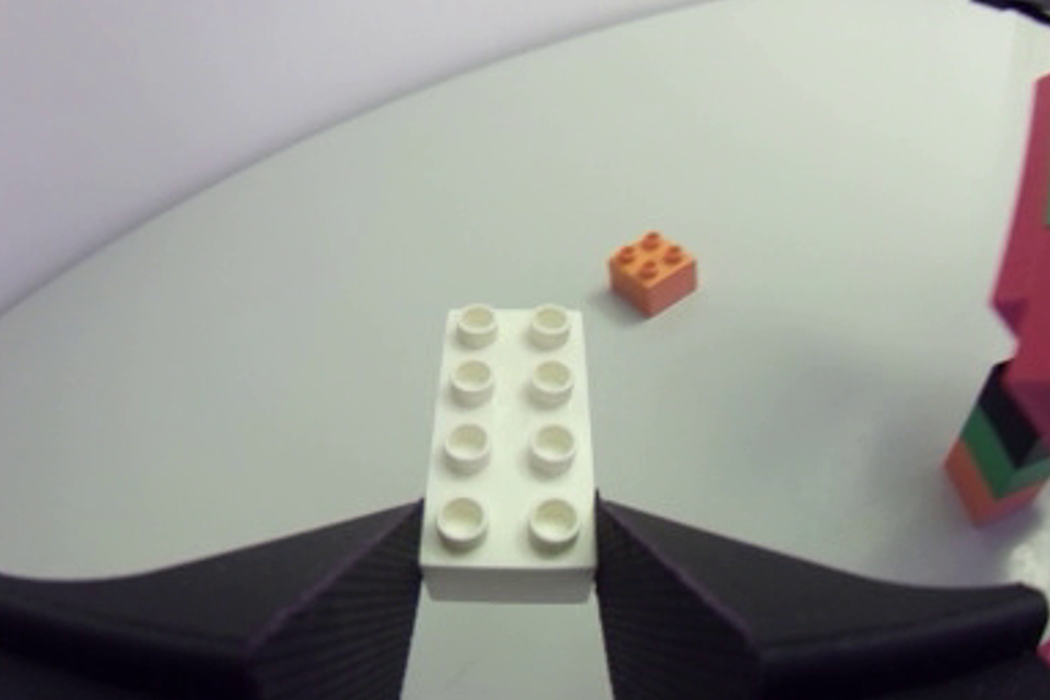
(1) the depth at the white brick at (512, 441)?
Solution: 11.9 centimetres
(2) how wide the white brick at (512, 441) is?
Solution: 3.1 centimetres
